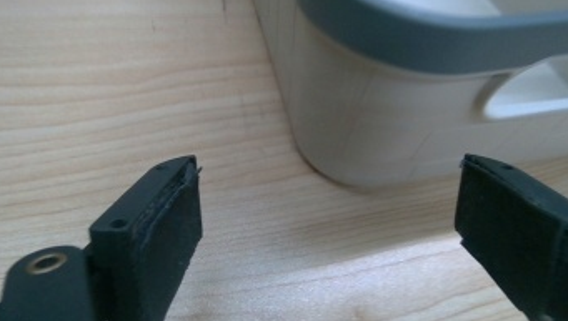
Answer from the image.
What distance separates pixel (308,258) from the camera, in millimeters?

About 140 mm.

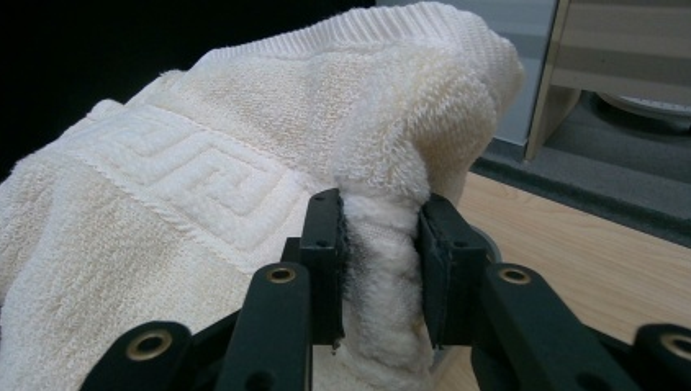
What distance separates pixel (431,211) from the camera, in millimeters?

About 88 mm.

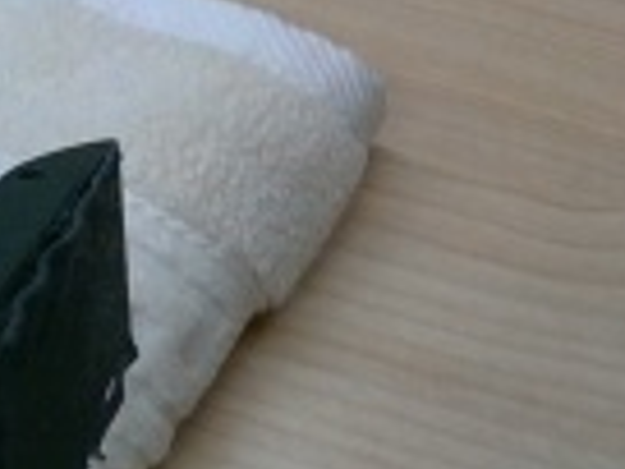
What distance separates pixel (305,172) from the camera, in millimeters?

About 196 mm.

